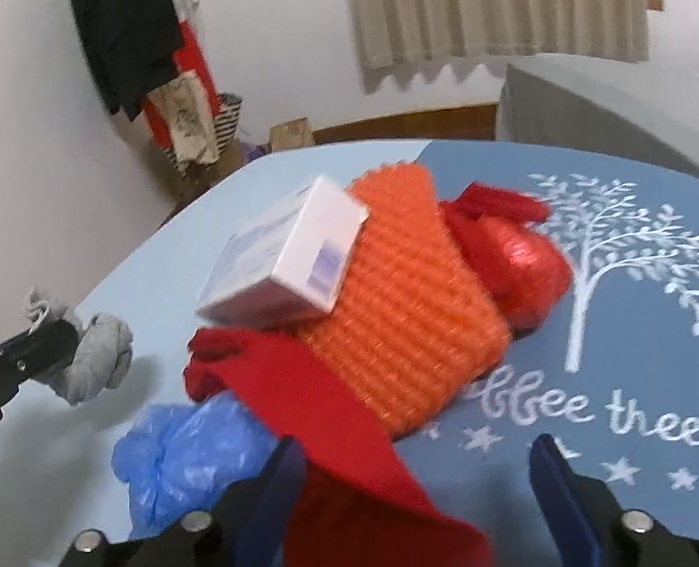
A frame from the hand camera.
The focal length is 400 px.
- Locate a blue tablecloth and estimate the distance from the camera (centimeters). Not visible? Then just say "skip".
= [646, 372], 14cm
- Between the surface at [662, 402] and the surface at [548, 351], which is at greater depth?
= surface at [548, 351]
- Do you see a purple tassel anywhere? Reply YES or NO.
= NO
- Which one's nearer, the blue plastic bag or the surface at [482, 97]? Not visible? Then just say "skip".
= blue plastic bag
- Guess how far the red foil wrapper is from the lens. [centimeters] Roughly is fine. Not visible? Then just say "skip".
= 15
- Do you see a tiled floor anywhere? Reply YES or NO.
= NO
